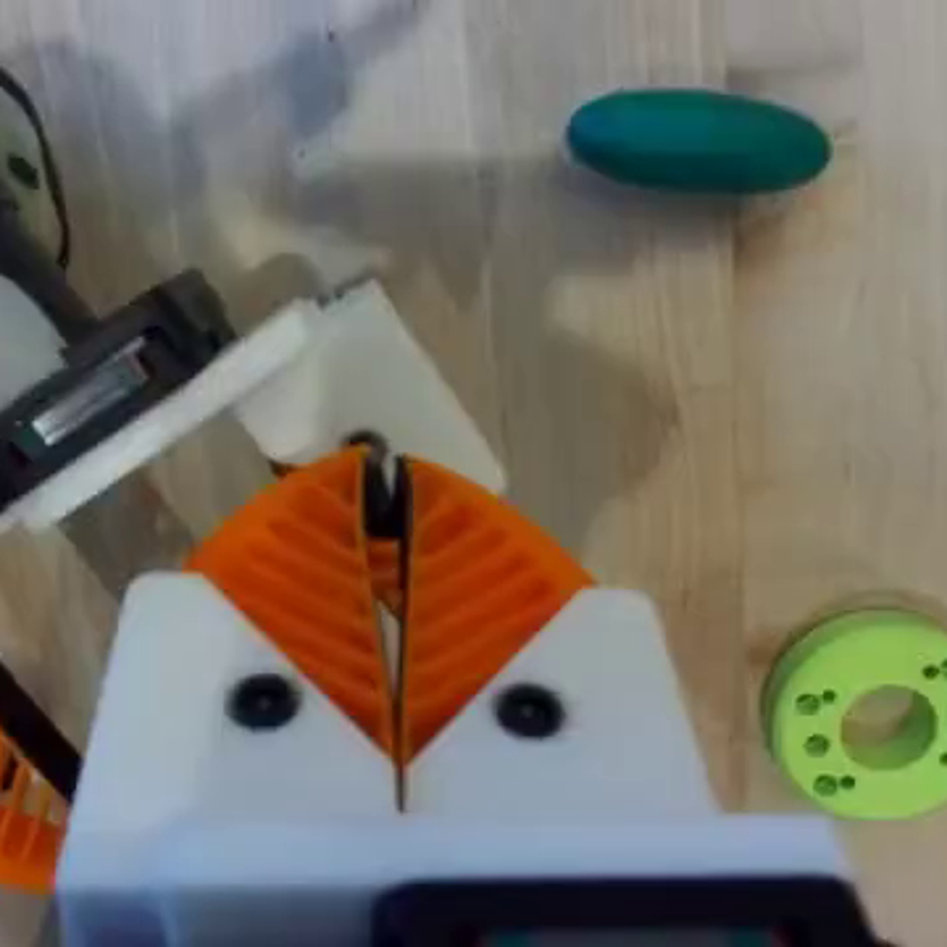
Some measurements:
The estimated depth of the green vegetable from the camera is 32 cm.
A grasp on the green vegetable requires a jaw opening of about 3 cm.
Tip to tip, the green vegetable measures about 9 cm.
